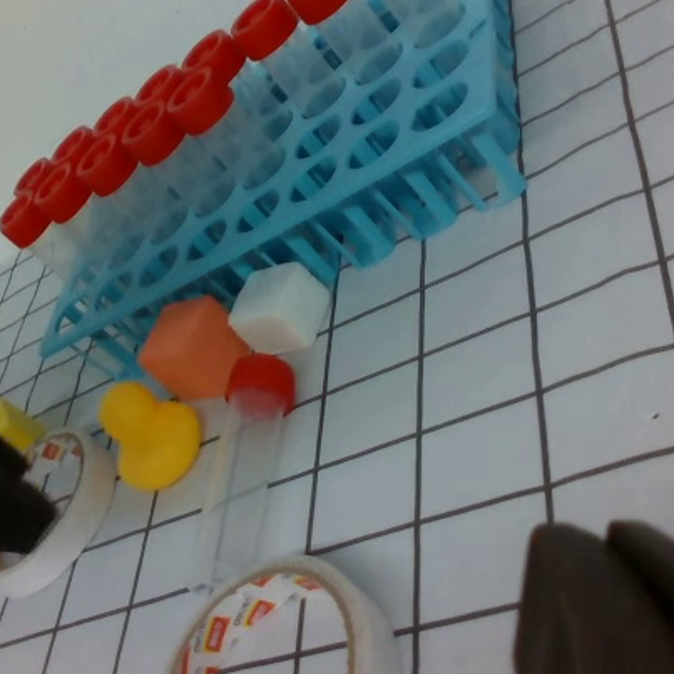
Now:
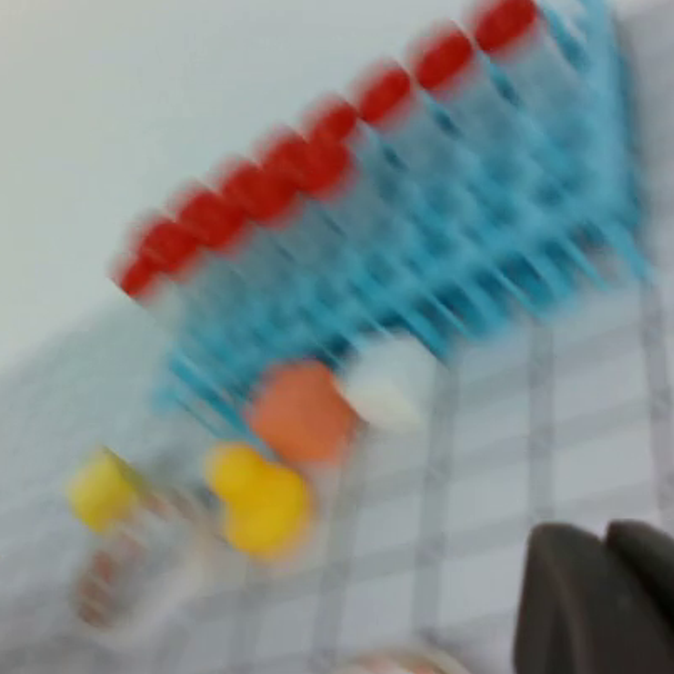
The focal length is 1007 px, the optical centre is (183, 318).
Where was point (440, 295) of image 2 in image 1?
[326, 223]
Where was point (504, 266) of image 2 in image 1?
[386, 191]
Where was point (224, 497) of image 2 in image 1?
[121, 438]
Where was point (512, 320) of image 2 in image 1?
[396, 243]
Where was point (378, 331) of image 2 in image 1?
[267, 263]
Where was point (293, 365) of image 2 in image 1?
[185, 302]
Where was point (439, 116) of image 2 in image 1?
[322, 48]
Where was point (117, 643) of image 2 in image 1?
[16, 585]
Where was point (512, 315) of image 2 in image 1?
[396, 238]
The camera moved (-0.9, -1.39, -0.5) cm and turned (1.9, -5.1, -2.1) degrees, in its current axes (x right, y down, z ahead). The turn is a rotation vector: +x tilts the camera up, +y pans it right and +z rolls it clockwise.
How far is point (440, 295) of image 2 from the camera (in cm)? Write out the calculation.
Same point in image 1: (326, 223)
Lens distortion: small
Corrected for the turn = (326, 223) rotated by (-1.9, 5.1, 2.1) degrees = (421, 262)
Parallax in y = 262 - 295 = -33 px
Pixels from centre = 262 - 318 = -56 px
Depth = (focal length × move down - pixels from centre × move ahead) / parallax = (1007 × (-1.39) - (-56) × (-0.5)) / (-33) = (-1399.73 - 28) / (-33) = -1427.73 / (-33) = 43.3 cm
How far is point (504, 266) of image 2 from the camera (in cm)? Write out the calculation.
Same point in image 1: (386, 191)
Lens distortion: small
Corrected for the turn = (386, 191) rotated by (-1.9, 5.1, 2.1) degrees = (484, 232)
Parallax in y = 232 - 266 = -34 px
Pixels from centre = 232 - 318 = -86 px
Depth = (focal length × move down - pixels from centre × move ahead) / parallax = (1007 × (-1.39) - (-86) × (-0.5)) / (-34) = (-1399.73 - 43) / (-34) = -1442.73 / (-34) = 42.4 cm
